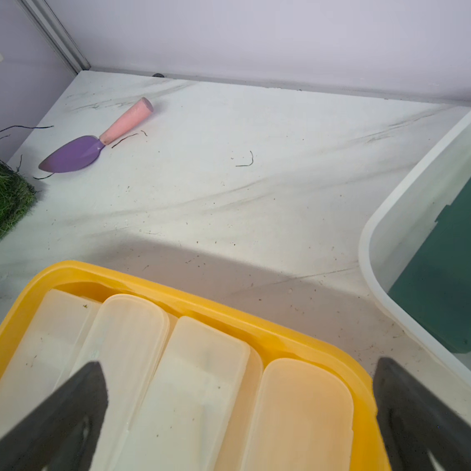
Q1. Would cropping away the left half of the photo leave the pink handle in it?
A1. no

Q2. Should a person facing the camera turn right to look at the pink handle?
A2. yes

